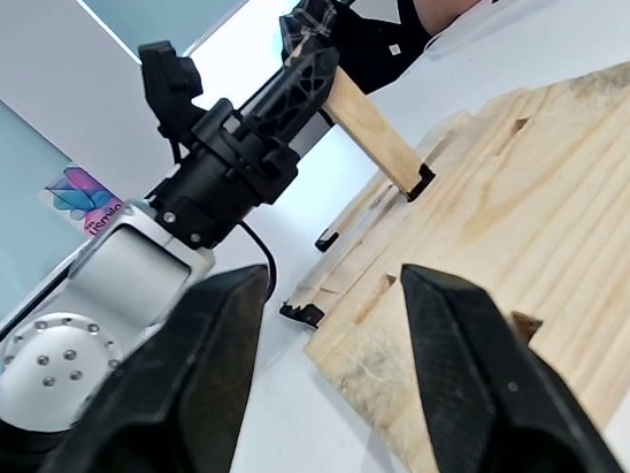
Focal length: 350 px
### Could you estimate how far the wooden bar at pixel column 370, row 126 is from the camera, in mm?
249 millimetres

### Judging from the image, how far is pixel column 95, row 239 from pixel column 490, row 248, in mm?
215 millimetres

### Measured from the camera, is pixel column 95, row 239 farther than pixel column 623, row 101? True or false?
true

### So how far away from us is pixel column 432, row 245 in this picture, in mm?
198 millimetres

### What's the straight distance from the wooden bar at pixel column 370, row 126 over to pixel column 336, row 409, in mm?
186 millimetres

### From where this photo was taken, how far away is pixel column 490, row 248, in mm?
165 millimetres

